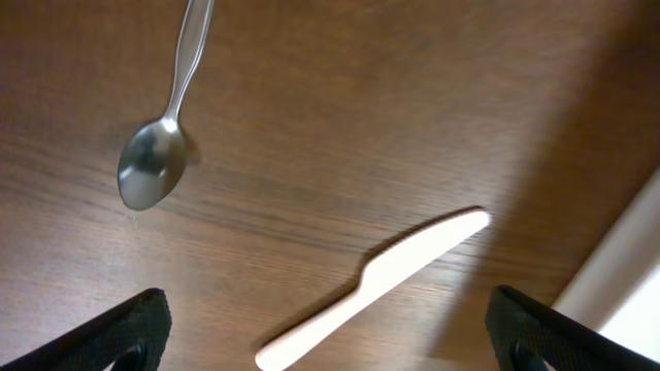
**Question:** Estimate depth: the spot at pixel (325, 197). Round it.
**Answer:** 0.17 meters.

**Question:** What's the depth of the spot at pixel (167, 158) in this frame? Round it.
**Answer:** 0.15 meters.

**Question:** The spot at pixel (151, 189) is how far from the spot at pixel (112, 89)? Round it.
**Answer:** 0.05 meters.

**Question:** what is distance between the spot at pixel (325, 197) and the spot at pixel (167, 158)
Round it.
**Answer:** 0.08 meters.

